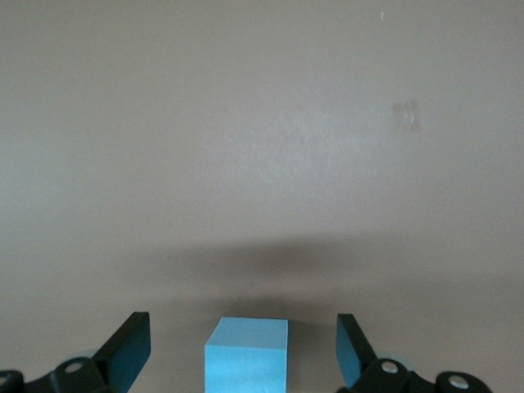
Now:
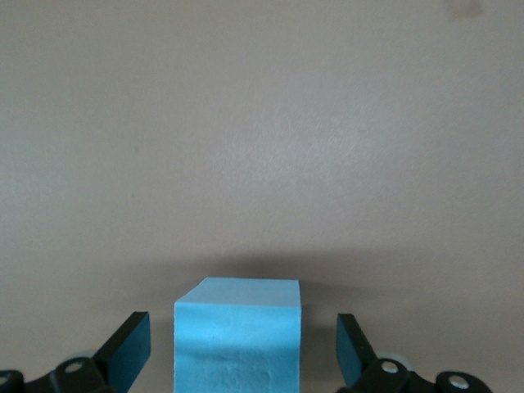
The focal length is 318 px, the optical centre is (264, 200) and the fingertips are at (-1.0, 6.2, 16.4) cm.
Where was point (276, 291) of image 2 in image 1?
[271, 332]
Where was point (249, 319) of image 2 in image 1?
[253, 356]
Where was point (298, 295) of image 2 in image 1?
[286, 335]
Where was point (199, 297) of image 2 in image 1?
[220, 339]
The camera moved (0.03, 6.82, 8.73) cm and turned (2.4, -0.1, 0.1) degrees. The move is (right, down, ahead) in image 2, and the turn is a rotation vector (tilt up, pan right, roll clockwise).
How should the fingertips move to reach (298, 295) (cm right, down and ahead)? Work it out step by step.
Match in image 1: (286, 335)
Lens distortion: small
With the camera's turn undone = (286, 335) rotated by (-2.4, 0.1, -0.1) degrees = (287, 351)
Disparity in y = 351 - 295 = 56 px
Pixels from centre = 351 - 200 = 151 px
Depth = (focal length * move down - pixels from centre * move ahead) / disparity = (318 * 6.82 - 151 * 8.73) / 56 = (2168.76 - 1318.23) / 56 = 850.53 / 56 = 15.2 cm
Right of the camera = (x - centre x) * depth / focal length = (298 - 264) * 15.2 / 318 = 1.6 cm
Down from the camera = (y - centre y) * depth / focal length = (295 - 200) * 15.2 / 318 = 4.5 cm
Offset = (right, down, depth) - fingertips = (1.6, 4.5, 15.2) - (-1.0, 6.2, 16.4) = (2.6, -1.7, -1.2) cm
Between the fingers? maybe
